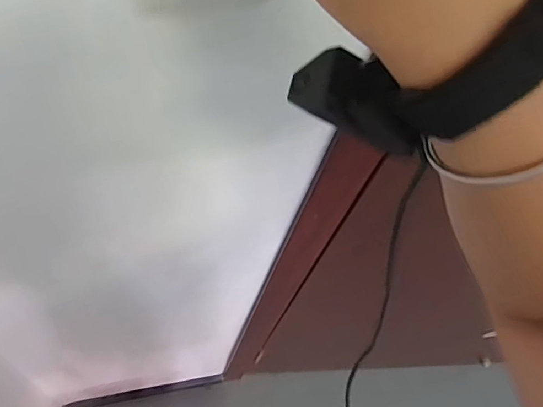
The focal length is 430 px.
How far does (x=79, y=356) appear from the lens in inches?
31.34

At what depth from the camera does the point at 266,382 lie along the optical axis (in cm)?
128.3

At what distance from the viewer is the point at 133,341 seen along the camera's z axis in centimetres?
81.1

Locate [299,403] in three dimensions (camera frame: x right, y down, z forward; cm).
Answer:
(5.5, 55.7, 127.1)

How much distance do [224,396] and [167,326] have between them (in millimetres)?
600

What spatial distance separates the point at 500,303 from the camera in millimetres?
284

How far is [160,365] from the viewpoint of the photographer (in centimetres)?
101.2

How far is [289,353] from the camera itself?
126.3cm

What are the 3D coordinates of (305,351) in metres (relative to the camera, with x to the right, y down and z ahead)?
(0.072, 0.409, 1.257)

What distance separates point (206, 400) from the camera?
4.176ft

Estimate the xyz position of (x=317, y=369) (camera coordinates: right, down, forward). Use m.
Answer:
(0.105, 0.457, 1.264)

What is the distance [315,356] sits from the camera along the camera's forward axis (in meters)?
1.25

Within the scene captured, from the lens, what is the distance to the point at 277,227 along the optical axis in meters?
0.57
